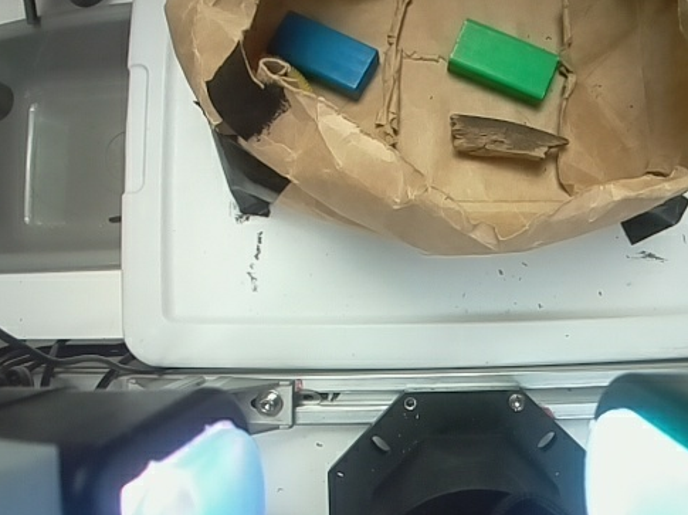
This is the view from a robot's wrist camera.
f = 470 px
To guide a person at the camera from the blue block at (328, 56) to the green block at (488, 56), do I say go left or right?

Right.

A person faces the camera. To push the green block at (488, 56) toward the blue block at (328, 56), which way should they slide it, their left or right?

Right.

